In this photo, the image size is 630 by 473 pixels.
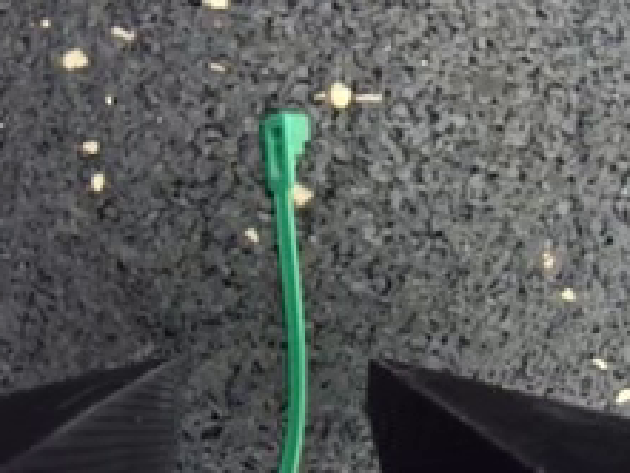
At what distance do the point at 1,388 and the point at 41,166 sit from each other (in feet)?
0.161

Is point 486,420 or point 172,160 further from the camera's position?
point 172,160

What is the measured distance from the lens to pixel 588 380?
13.1 cm

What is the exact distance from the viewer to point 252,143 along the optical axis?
0.130m

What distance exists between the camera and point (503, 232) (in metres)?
0.131

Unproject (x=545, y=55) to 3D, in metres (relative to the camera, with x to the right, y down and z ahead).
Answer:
(0.051, -0.039, 0.133)

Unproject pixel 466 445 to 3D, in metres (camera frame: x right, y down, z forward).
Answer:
(0.021, 0.030, 0.087)

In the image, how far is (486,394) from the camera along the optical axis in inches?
3.97

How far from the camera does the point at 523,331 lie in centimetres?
13.0

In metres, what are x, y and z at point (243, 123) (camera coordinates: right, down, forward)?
(-0.014, -0.023, 0.130)

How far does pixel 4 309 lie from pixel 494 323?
0.103m

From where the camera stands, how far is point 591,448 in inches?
2.83

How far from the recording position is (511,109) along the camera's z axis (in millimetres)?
132

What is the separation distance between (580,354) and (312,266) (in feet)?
0.201

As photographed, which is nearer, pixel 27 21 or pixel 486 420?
pixel 486 420

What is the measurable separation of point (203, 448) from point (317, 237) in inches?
1.94

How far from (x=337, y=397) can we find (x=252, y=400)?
1.7cm

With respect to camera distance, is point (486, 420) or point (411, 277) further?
point (411, 277)

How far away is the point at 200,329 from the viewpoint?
0.420ft

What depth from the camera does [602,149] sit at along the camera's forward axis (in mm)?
132

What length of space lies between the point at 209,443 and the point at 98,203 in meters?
0.054
